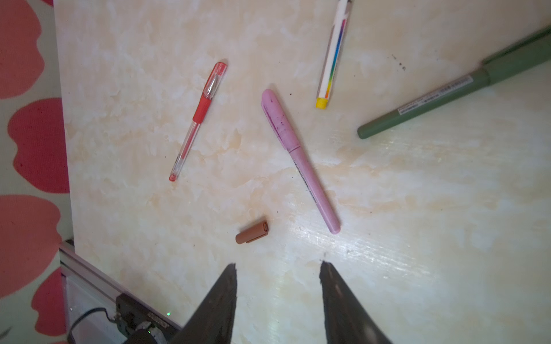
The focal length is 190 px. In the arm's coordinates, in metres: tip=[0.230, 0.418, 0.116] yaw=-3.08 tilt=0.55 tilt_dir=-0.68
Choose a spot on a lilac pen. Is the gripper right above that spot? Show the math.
Lilac pen: at (272, 109)
Spot straight below the gripper: (317, 211)
Offset right in the image ≈ -0.041 m
Offset up in the image ≈ 0.087 m
Image right, in the arm's axes = (cos(yaw), sin(yaw)) = (cos(-3.08), sin(-3.08)) = (-0.998, -0.062)
Image up, in the arm's axes = (-sin(yaw), cos(yaw)) = (0.062, -0.998)
Move = offset right × image right + offset up × image up = -0.041 × (-0.998, -0.062) + 0.087 × (0.062, -0.998) = (0.046, -0.084) m
New position = tip + move = (0.230, 0.418) + (0.046, -0.084) = (0.276, 0.334) m
Length of the move = √(0.046² + (-0.084)²) = 0.096 m
Lined up (within 0.02 m)? 0.096 ≥ 0.02, so no
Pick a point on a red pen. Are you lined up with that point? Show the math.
Red pen: at (213, 82)
Spot straight below the gripper: (317, 211)
Offset right in the image ≈ -0.113 m
Offset up in the image ≈ 0.118 m
Image right, in the arm's axes = (cos(yaw), sin(yaw)) = (cos(-3.08), sin(-3.08)) = (-0.998, -0.062)
Image up, in the arm's axes = (-sin(yaw), cos(yaw)) = (0.062, -0.998)
Move = offset right × image right + offset up × image up = -0.113 × (-0.998, -0.062) + 0.118 × (0.062, -0.998) = (0.120, -0.111) m
New position = tip + move = (0.230, 0.418) + (0.120, -0.111) = (0.350, 0.307) m
Length of the move = √(0.120² + (-0.111)²) = 0.163 m
Lined up (within 0.02 m)? 0.163 ≥ 0.02, so no
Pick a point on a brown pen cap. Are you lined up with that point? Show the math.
Brown pen cap: at (253, 233)
Spot straight below the gripper: (317, 211)
Offset right in the image ≈ -0.068 m
Offset up in the image ≈ -0.033 m
Image right, in the arm's axes = (cos(yaw), sin(yaw)) = (cos(-3.08), sin(-3.08)) = (-0.998, -0.062)
Image up, in the arm's axes = (-sin(yaw), cos(yaw)) = (0.062, -0.998)
Move = offset right × image right + offset up × image up = -0.068 × (-0.998, -0.062) + (-0.033) × (0.062, -0.998) = (0.066, 0.037) m
New position = tip + move = (0.230, 0.418) + (0.066, 0.037) = (0.296, 0.455) m
Length of the move = √(0.066² + 0.037²) = 0.076 m
Lined up (within 0.02 m)? 0.076 ≥ 0.02, so no
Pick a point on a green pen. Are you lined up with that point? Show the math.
Green pen: at (492, 69)
Spot straight below the gripper: (317, 211)
Offset right in the image ≈ 0.108 m
Offset up in the image ≈ 0.101 m
Image right, in the arm's axes = (cos(yaw), sin(yaw)) = (cos(-3.08), sin(-3.08)) = (-0.998, -0.062)
Image up, in the arm's axes = (-sin(yaw), cos(yaw)) = (0.062, -0.998)
Move = offset right × image right + offset up × image up = 0.108 × (-0.998, -0.062) + 0.101 × (0.062, -0.998) = (-0.102, -0.107) m
New position = tip + move = (0.230, 0.418) + (-0.102, -0.107) = (0.128, 0.311) m
Length of the move = √((-0.102)² + (-0.107)²) = 0.148 m
Lined up (within 0.02 m)? 0.148 ≥ 0.02, so no
